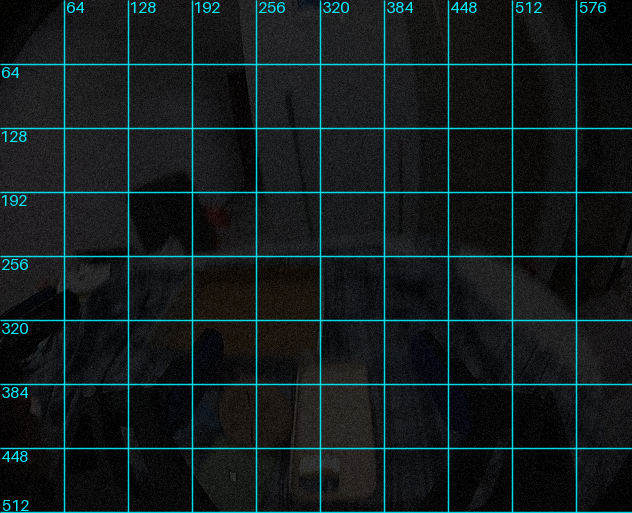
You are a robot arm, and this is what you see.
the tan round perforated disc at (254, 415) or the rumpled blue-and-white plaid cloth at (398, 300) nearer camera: the tan round perforated disc
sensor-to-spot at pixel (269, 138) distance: 125.7 cm
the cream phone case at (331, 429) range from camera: 18.7 cm
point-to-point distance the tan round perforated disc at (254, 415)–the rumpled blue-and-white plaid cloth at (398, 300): 25.9 cm
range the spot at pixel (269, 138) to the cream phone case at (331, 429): 141.3 cm
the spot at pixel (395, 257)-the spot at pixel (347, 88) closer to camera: the spot at pixel (395, 257)
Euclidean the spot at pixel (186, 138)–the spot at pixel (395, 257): 295.8 cm
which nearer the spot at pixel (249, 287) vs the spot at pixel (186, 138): the spot at pixel (249, 287)
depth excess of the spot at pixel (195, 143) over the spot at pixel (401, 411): 231.6 cm
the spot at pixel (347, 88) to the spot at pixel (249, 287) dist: 122.4 cm
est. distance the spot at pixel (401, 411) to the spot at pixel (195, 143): 326.3 cm
